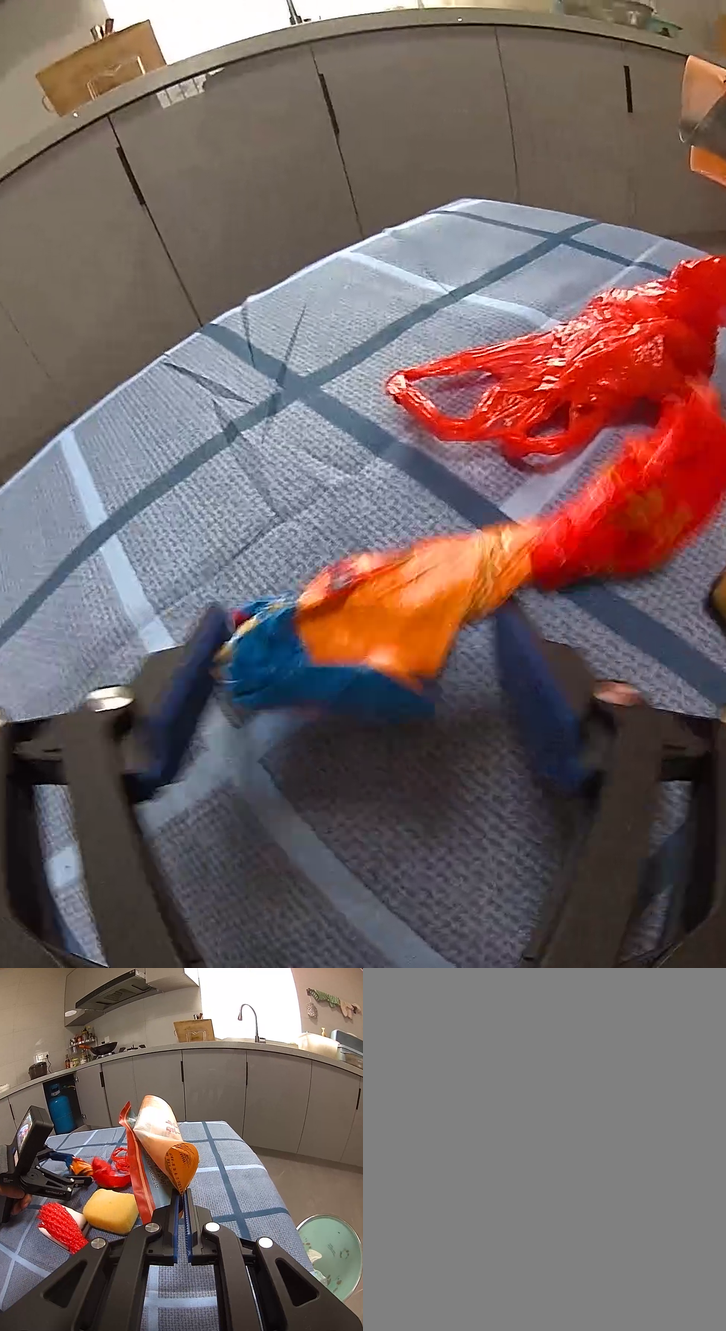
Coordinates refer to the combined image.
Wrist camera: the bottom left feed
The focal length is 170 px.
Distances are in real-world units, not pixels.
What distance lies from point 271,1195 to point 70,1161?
34.9 centimetres

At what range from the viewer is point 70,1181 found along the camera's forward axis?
0.224m

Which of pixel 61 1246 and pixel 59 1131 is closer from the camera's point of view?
pixel 61 1246

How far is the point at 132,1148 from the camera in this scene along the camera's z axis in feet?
0.387

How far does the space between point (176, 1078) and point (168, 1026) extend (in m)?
0.828

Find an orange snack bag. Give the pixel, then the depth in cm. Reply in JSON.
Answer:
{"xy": [161, 1146], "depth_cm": 10.6}

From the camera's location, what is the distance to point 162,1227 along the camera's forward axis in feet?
0.261

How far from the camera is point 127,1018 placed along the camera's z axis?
1532 millimetres

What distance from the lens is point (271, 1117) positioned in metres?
1.003

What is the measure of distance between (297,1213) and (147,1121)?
93.3cm

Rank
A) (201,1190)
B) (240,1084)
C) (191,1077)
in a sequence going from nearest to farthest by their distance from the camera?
1. (201,1190)
2. (240,1084)
3. (191,1077)

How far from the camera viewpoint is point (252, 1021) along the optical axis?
1075 millimetres

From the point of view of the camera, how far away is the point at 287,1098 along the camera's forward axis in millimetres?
897

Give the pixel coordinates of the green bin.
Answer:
[332, 1250]

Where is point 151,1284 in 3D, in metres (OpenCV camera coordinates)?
(-0.029, 0.134, 0.130)

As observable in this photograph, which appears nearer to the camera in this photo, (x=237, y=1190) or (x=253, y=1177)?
(x=237, y=1190)

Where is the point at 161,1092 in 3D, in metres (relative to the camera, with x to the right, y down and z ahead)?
(-0.147, -0.434, 1.244)

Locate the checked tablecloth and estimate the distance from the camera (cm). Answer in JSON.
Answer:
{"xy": [223, 1163], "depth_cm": 30.2}

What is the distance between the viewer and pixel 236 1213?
0.206 metres

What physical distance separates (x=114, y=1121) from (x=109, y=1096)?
9.82 inches
